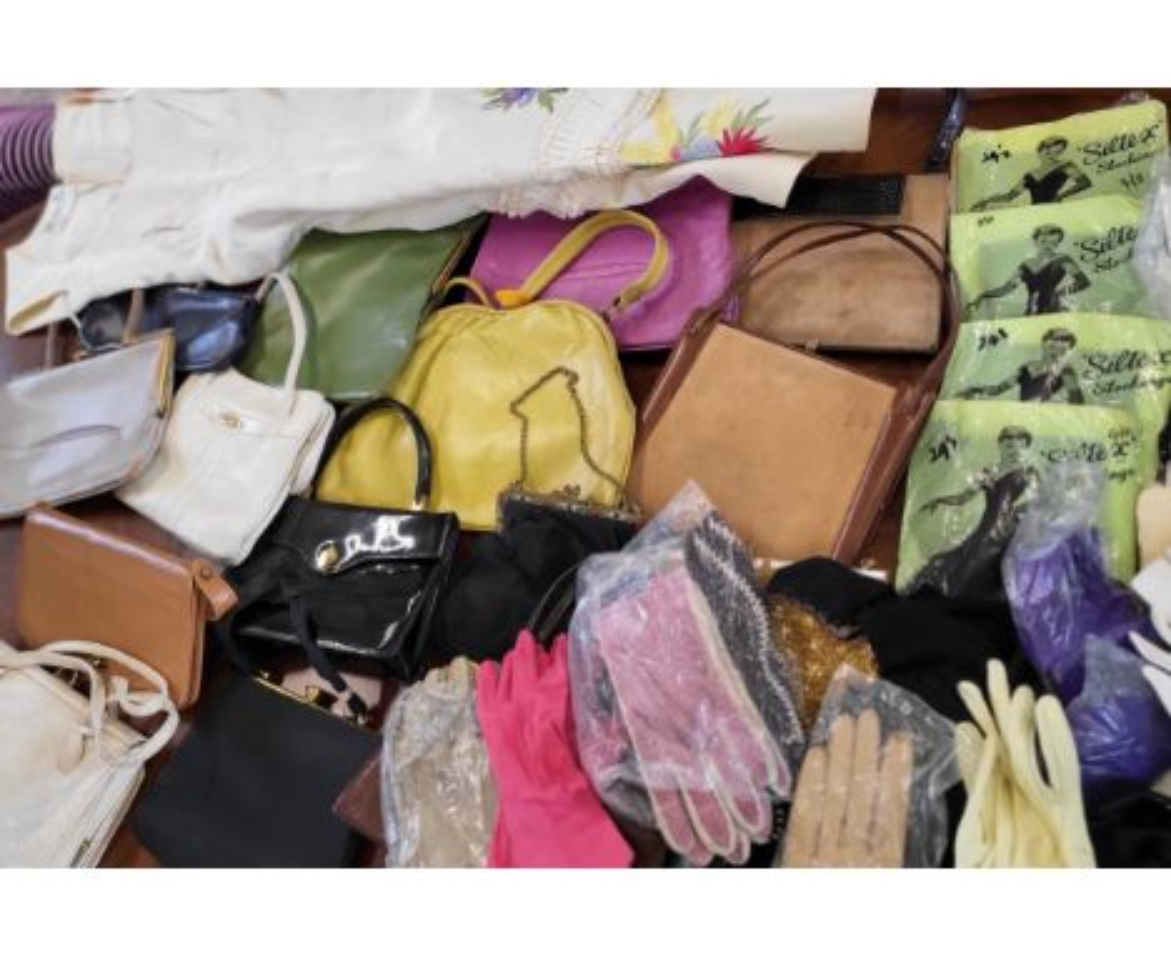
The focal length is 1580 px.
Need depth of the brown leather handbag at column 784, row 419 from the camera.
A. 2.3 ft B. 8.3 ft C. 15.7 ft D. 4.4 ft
D
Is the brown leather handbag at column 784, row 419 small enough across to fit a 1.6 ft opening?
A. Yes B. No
A
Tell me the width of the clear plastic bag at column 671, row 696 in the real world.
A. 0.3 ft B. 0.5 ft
B
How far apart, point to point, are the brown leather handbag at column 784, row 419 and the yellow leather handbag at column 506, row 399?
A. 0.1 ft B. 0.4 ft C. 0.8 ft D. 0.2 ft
C
